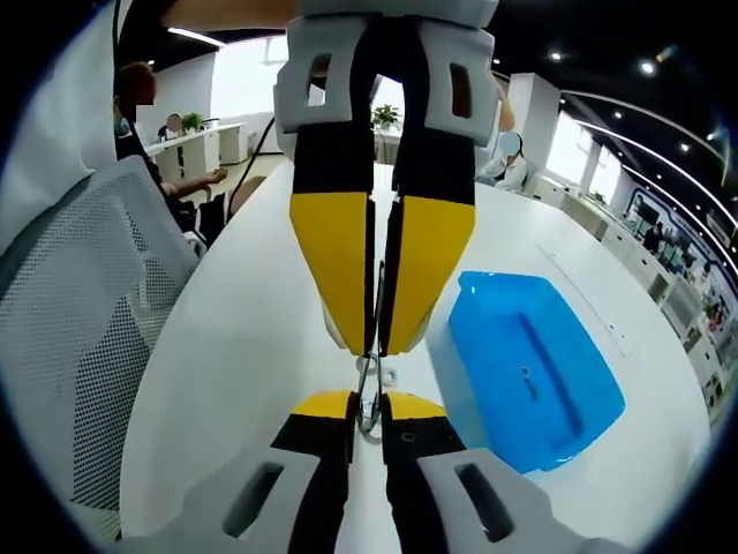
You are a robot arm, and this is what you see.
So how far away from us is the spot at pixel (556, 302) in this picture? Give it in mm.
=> Roughly 195 millimeters from the viewpoint.
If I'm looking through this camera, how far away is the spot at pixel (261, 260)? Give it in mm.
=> Roughly 252 millimeters.
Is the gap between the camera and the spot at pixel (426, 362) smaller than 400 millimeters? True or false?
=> True.
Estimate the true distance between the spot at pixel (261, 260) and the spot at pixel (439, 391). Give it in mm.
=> Somewhere around 222 millimeters.
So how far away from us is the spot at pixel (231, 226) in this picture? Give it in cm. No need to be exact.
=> 30 centimeters or so.
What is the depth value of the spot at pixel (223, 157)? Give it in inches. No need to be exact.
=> Close to 124 inches.
